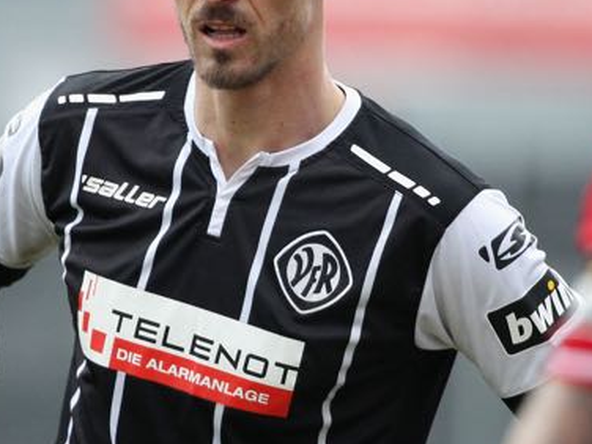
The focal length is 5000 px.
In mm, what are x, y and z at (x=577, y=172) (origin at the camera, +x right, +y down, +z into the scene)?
(1663, -293, 29630)

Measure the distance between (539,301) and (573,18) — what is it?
2573 cm

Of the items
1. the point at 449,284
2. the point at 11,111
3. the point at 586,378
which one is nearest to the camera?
the point at 586,378

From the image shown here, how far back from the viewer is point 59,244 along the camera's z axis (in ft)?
27.0

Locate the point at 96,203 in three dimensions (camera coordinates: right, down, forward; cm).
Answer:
(-31, -3, 784)

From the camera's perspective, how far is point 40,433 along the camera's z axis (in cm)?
2827

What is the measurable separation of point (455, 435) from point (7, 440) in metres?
2.54

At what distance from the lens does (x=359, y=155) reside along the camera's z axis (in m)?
7.70

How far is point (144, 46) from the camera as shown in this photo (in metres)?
31.9

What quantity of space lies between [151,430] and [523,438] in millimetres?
2388

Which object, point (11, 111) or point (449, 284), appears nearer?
point (449, 284)

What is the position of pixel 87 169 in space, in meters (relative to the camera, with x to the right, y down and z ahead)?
(-0.33, -0.08, 7.91)

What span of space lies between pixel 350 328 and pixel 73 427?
21.8 inches

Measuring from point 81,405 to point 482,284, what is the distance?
0.70 m

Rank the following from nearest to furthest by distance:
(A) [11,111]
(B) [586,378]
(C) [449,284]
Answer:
(B) [586,378], (C) [449,284], (A) [11,111]

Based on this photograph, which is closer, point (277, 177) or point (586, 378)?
point (586, 378)

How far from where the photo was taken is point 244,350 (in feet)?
24.5

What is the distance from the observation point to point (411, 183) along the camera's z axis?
24.9 ft

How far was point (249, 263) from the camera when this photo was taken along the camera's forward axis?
7.58 metres

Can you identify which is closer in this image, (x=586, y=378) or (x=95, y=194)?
(x=586, y=378)

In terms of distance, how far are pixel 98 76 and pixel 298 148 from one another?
0.60 m

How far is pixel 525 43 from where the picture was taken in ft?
108

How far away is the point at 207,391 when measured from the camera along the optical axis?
7.45 metres
